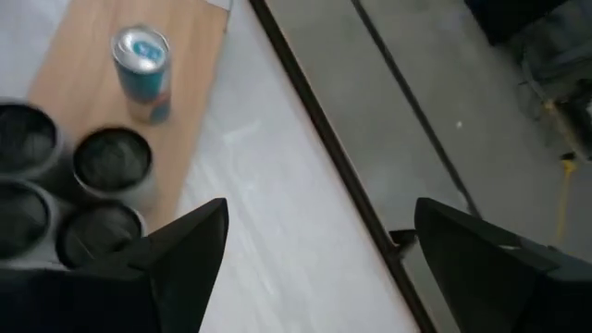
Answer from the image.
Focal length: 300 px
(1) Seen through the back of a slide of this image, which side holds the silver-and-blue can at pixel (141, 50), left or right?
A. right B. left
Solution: A.
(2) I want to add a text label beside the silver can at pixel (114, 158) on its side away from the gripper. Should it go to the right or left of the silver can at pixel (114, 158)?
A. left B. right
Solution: A.
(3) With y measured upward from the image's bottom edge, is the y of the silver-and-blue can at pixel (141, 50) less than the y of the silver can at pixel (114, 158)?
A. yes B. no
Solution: B.
